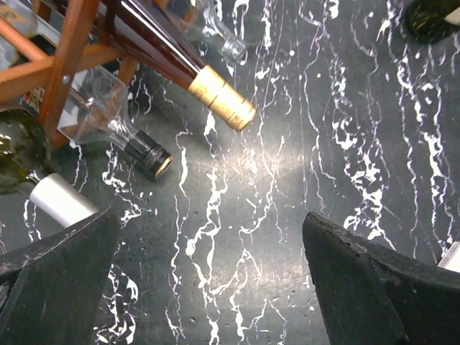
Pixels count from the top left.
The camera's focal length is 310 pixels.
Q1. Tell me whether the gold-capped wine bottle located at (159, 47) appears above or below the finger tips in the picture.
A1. above

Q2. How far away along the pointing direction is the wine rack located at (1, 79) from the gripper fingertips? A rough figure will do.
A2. 10cm

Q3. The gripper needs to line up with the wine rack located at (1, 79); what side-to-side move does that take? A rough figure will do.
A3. left: 14cm

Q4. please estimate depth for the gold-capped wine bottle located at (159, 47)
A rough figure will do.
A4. 27cm

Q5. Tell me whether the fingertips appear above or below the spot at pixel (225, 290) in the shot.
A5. above

